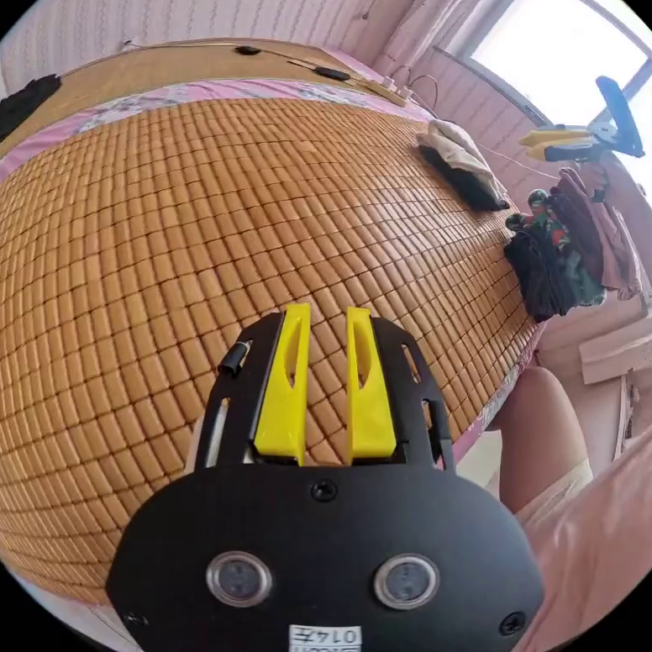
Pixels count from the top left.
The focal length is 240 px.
Judging by eye, the spot at pixel 474,303 is 18 inches from the camera.
The front-to-back separation from the spot at pixel 473,184 back to the spot at pixel 382,93 is 7 inches.
Straight-line distance, the spot at pixel 474,303 to the spot at pixel 465,227: 10 inches.
